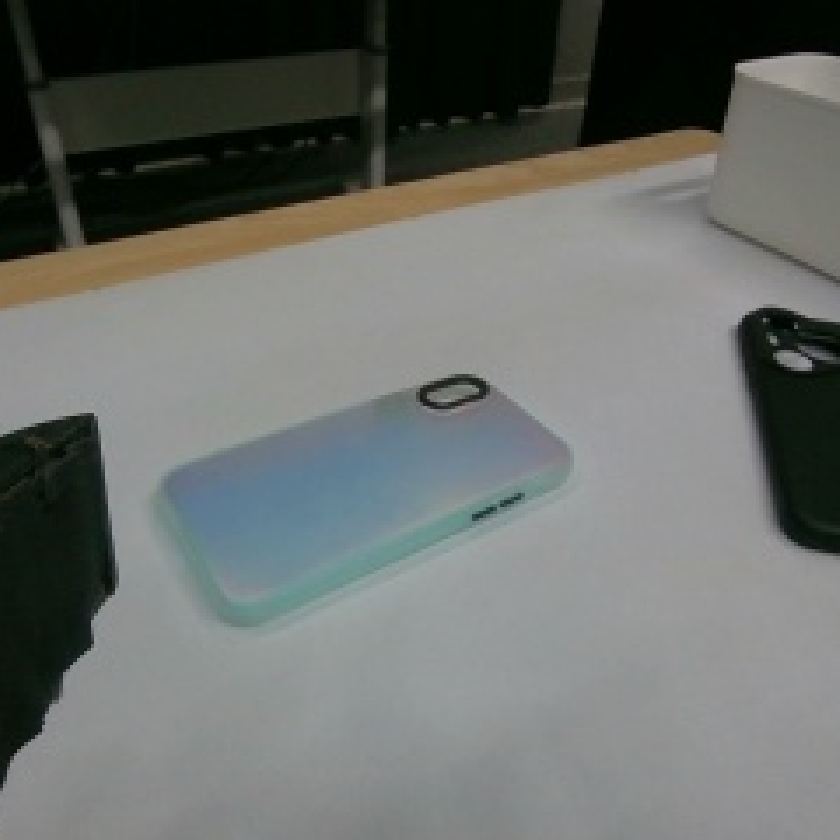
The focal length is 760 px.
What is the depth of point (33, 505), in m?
0.075
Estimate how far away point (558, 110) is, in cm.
277.0
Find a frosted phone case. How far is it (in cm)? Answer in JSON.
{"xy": [323, 498], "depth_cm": 27.2}
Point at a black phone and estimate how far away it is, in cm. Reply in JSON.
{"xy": [831, 379], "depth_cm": 34.6}
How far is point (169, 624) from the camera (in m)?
0.237
